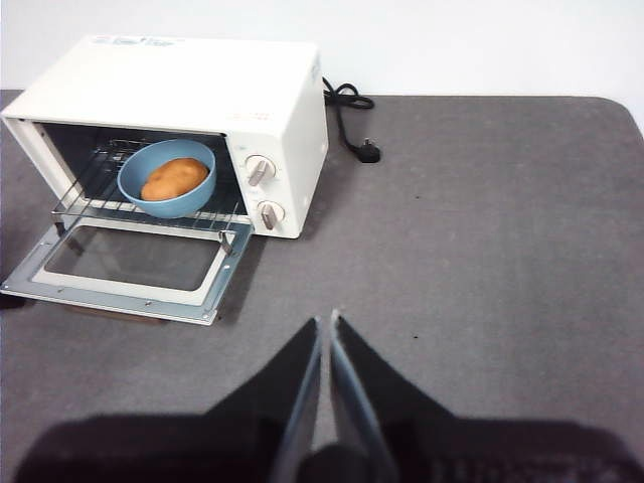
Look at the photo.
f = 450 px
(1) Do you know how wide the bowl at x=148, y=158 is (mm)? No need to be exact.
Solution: 116 millimetres
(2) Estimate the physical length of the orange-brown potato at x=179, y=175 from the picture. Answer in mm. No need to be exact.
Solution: 82 millimetres
